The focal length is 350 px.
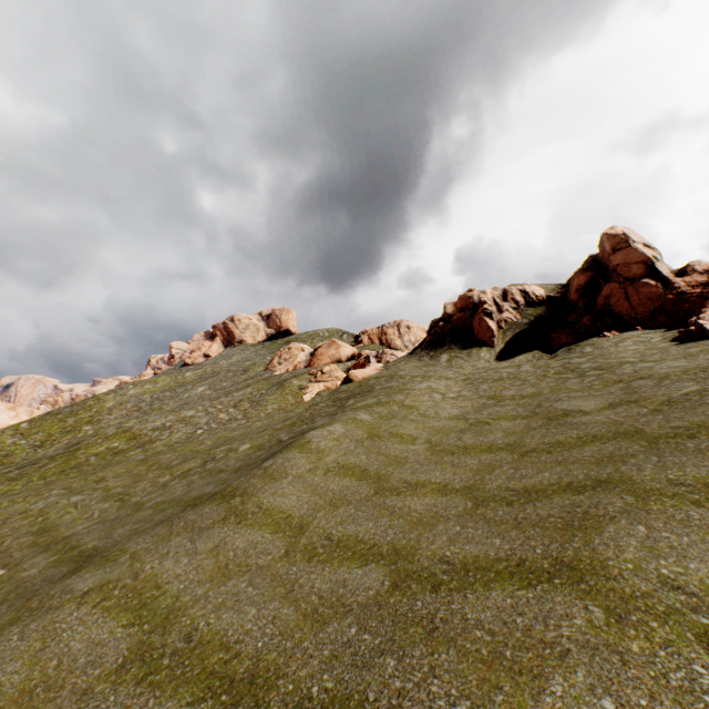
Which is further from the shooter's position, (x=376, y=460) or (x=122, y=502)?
(x=122, y=502)

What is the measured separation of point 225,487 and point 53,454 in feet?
159

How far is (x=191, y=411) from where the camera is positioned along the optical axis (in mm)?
49844

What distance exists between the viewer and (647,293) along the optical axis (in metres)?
23.1

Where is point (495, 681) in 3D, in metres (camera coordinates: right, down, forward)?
(1.35, 3.13, 3.39)

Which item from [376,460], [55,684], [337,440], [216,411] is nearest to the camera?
[55,684]

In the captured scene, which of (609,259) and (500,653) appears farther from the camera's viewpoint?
(609,259)

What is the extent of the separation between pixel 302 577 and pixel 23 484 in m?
37.9

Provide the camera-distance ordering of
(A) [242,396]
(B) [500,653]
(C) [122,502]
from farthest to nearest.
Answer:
(A) [242,396] > (C) [122,502] > (B) [500,653]

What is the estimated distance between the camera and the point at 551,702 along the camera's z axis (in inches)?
119

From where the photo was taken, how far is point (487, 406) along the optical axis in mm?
16906

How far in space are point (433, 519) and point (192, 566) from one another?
545cm

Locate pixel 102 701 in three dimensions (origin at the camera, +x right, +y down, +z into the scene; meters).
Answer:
(-3.42, 4.72, 4.82)

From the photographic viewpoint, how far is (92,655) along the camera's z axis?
587cm

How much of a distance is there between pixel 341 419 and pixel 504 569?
12511 mm

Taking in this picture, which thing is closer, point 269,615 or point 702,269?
point 269,615

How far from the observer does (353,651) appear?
447 centimetres

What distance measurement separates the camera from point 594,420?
36.7 ft

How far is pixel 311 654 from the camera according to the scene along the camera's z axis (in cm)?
464

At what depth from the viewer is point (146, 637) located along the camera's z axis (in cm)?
602

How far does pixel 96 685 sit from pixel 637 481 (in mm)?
9528

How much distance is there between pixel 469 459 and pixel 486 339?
1893 cm

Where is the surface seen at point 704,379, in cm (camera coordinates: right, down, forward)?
(1140, 81, 1156)
